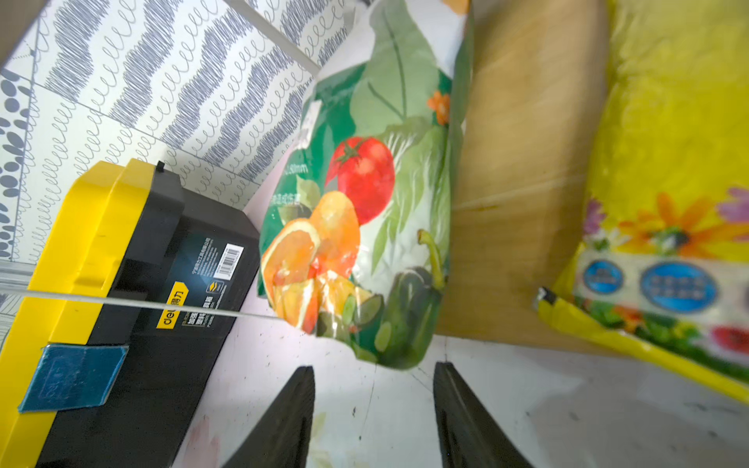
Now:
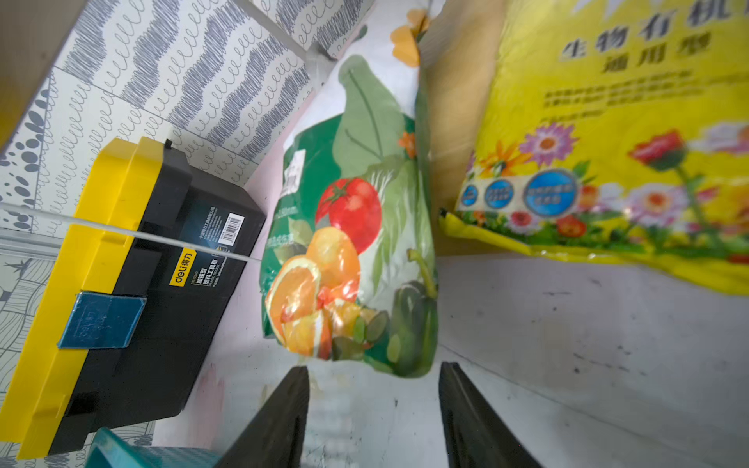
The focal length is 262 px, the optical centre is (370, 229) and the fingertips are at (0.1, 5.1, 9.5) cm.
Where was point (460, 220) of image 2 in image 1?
[587, 316]
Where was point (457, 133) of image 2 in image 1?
[517, 172]
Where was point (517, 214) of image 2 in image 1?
[727, 330]
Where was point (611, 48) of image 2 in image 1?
out of view
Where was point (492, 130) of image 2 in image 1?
[639, 173]
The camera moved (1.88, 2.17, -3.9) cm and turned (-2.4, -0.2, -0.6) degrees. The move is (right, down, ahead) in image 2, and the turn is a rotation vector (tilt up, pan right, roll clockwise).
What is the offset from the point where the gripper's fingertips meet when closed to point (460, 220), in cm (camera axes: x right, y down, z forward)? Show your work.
Match in image 1: (587, 316)
Lens distortion: small
Corrected for the turn = (587, 316) rotated by (2.4, 0.2, 0.6) degrees = (585, 306)
Parallax in x = 585 - 460 = 125 px
Pixels from centre = 585 - 370 = 215 px
Depth = (focal length * move right - pixels from centre * move ahead) / parallax = (262 * 1.88 - 215 * (-3.9)) / 125 = (492.56 - (-838.5)) / 125 = 1331.06 / 125 = 10.6 cm
Right of the camera = (x - centre x) * depth / focal length = (460 - 370) * 10.6 / 262 = 3.6 cm
Down from the camera = (y - centre y) * depth / focal length = (220 - 229) * 10.6 / 262 = -0.4 cm
From the fingertips = (right, down, depth) - fingertips = (3.6, -0.4, 10.6) - (0.1, 5.1, 9.5) = (3.5, -5.5, 1.1) cm
Between the fingers? no
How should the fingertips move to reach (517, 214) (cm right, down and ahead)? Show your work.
Match in image 1: (727, 330)
Lens distortion: small
Corrected for the turn = (727, 330) rotated by (2.4, 0.2, 0.6) degrees = (723, 322)
Parallax in x = 723 - 517 = 206 px
Pixels from centre = 723 - 370 = 353 px
Depth = (focal length * move right - pixels from centre * move ahead) / parallax = (262 * 1.88 - 353 * (-3.9)) / 206 = (492.56 - (-1376.7)) / 206 = 1869.26 / 206 = 9.1 cm
Right of the camera = (x - centre x) * depth / focal length = (517 - 370) * 9.1 / 262 = 5.1 cm
Down from the camera = (y - centre y) * depth / focal length = (214 - 229) * 9.1 / 262 = -0.5 cm
From the fingertips = (right, down, depth) - fingertips = (5.1, -0.5, 9.1) - (0.1, 5.1, 9.5) = (5.0, -5.6, -0.4) cm
Between the fingers? no
